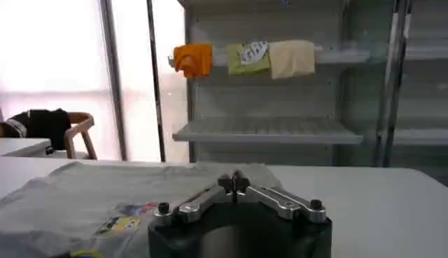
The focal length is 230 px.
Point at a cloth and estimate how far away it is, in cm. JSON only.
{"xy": [291, 53], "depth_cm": 101.6}
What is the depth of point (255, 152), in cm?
149.4
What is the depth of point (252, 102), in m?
1.46
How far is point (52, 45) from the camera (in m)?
1.87
